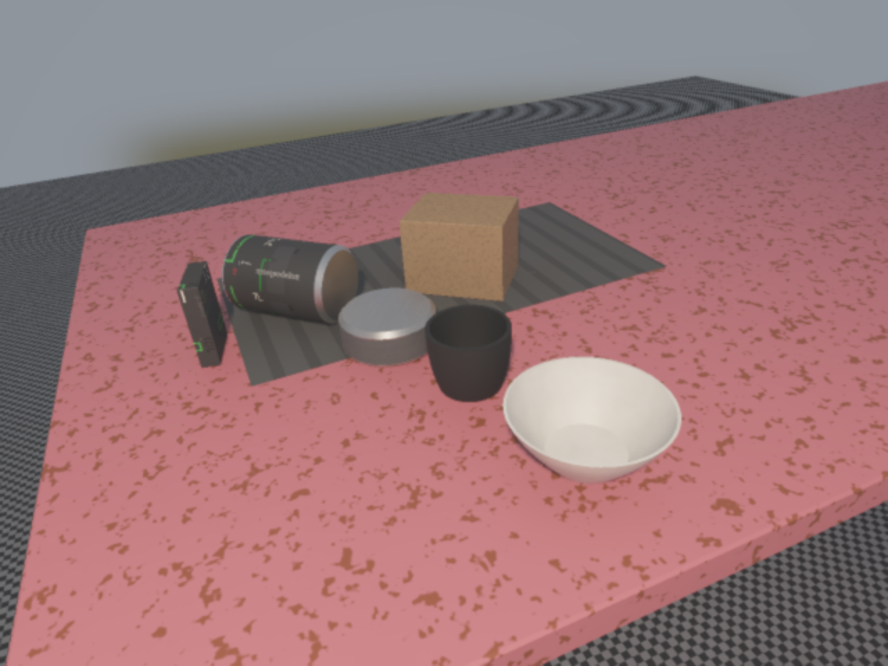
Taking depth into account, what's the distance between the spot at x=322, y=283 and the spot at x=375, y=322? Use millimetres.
67

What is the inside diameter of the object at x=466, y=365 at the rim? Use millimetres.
60

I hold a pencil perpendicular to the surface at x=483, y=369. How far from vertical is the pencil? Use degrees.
85

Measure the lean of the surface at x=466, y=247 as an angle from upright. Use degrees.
0

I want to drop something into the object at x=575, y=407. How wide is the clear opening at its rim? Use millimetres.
107

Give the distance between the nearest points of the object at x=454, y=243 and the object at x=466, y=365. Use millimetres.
102

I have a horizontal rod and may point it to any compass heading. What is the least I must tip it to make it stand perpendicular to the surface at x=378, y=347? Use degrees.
0

